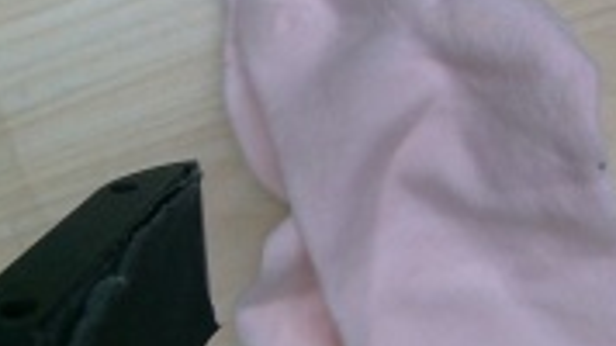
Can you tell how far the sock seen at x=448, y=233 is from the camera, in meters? The sock seen at x=448, y=233 sits 0.187 meters from the camera.
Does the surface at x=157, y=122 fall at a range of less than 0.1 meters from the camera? No.
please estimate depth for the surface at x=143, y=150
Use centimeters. In this image, the depth of the surface at x=143, y=150 is roughly 21.6 centimeters.
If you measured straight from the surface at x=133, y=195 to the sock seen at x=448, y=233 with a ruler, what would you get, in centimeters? The 3D distance between the surface at x=133, y=195 and the sock seen at x=448, y=233 comes to 11.0 centimeters.
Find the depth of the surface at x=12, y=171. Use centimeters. The surface at x=12, y=171 appears at a camera distance of 21.9 centimeters.
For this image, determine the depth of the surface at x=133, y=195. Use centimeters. The range from the camera to the surface at x=133, y=195 is 9.3 centimeters.
